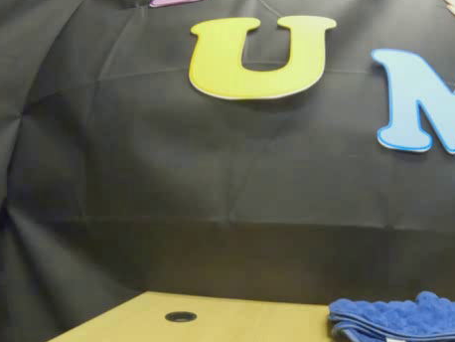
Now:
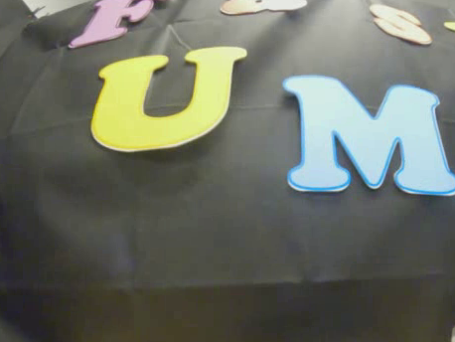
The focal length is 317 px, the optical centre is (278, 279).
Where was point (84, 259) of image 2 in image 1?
[179, 195]
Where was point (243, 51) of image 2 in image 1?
[333, 21]
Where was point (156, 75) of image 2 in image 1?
[250, 34]
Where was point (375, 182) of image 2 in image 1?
[453, 148]
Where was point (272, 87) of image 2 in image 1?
[361, 56]
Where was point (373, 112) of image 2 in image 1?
[451, 88]
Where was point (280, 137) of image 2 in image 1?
[369, 100]
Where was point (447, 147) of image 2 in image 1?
out of view
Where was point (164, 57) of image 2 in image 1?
[255, 19]
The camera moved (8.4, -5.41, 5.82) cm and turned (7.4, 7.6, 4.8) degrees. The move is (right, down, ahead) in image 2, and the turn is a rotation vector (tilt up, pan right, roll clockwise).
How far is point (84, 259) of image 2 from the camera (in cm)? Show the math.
Match in image 1: (179, 195)
Lens distortion: too large to triangulate
Estimated depth ≈ 54.9 cm
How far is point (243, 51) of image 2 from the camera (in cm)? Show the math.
Match in image 1: (333, 21)
Lens distortion: too large to triangulate
Estimated depth ≈ 57.3 cm
